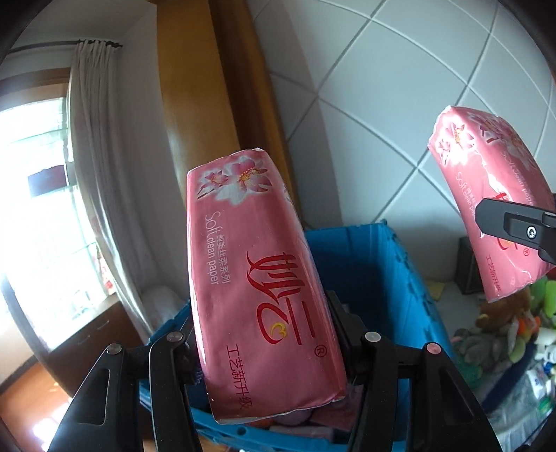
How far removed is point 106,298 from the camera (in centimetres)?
101.3

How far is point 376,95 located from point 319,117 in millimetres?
213

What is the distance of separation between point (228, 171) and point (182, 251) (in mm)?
1136

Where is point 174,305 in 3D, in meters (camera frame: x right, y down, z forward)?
(-0.553, 0.415, 1.001)

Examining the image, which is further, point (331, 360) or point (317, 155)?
point (317, 155)

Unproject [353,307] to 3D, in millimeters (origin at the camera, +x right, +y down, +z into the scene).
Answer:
(247, 259, 636)

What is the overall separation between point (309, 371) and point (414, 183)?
0.726 metres

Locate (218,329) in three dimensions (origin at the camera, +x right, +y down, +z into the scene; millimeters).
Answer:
(-23, 39, 73)

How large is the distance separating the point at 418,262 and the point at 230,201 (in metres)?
0.794

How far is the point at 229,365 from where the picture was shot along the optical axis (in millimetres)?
65

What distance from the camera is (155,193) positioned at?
1.063m

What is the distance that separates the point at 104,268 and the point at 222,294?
61.80 inches

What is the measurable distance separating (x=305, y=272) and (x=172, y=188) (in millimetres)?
1105

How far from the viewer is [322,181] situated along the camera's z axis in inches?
28.42

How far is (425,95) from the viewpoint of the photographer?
492 mm

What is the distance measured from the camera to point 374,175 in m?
0.650

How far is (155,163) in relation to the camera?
1.006 metres

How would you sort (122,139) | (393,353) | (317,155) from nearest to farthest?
(393,353)
(317,155)
(122,139)

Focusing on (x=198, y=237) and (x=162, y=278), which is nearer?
(x=198, y=237)

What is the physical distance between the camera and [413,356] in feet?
0.200

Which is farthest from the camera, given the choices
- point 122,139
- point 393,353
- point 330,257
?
point 122,139

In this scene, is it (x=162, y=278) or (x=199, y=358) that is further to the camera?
(x=162, y=278)

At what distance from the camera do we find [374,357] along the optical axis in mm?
60
